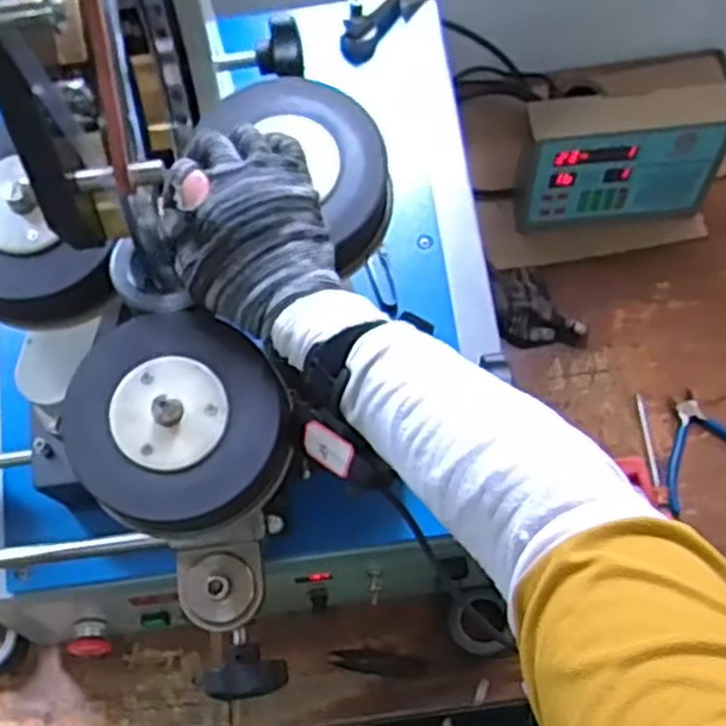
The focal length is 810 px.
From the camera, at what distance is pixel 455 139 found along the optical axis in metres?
0.823

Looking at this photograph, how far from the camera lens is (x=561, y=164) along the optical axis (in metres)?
0.961

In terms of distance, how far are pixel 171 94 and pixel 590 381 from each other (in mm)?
544

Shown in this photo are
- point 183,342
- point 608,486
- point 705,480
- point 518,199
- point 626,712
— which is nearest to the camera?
point 626,712

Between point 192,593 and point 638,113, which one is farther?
point 638,113

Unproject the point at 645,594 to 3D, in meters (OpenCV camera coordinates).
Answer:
(0.096, 0.079, 0.266)

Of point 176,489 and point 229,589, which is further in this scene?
point 229,589

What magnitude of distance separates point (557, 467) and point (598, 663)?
0.100 metres

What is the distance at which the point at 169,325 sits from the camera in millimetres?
513

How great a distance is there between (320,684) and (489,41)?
0.803m

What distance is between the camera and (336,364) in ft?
1.446

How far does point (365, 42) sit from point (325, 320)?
474mm

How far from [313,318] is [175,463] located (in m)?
0.119

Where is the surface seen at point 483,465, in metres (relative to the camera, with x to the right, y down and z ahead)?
(0.053, 0.046, 0.354)

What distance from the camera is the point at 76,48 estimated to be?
0.464 m

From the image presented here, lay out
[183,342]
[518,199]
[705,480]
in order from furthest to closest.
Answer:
1. [518,199]
2. [705,480]
3. [183,342]

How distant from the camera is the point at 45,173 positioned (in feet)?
1.443

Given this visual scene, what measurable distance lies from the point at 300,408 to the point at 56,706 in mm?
521

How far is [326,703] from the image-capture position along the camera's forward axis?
0.790 meters

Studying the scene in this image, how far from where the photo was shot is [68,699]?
791 mm

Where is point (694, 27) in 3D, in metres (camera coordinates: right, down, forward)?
(0.436, -0.431, 1.141)

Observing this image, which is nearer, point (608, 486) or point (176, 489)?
point (608, 486)

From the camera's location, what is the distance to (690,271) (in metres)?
1.013
